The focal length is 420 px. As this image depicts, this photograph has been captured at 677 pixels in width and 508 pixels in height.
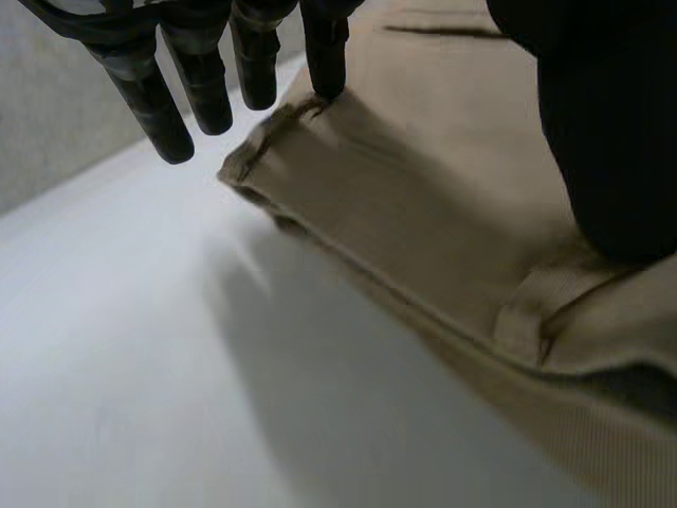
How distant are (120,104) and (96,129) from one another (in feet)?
0.15

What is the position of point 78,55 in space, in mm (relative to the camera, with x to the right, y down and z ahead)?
(-331, -256, 522)

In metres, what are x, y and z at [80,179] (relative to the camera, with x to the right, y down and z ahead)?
(-0.349, -0.106, 0.556)

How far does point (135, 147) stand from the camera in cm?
57.7

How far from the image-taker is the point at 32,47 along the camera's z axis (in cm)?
49.9

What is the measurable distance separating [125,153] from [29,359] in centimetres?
31.9

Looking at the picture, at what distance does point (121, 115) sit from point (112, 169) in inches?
3.20

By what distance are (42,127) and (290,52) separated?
36.0 cm

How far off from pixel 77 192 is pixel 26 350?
0.811ft

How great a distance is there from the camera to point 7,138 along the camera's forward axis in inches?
20.47

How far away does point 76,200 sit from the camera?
520mm

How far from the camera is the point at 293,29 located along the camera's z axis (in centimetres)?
63.3

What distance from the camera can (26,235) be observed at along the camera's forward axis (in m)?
0.49

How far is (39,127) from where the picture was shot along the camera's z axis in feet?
1.74

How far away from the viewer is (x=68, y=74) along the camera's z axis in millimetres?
524

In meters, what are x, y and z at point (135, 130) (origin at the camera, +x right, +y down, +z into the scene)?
(-0.288, -0.180, 0.584)

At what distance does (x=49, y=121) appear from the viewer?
53.3cm
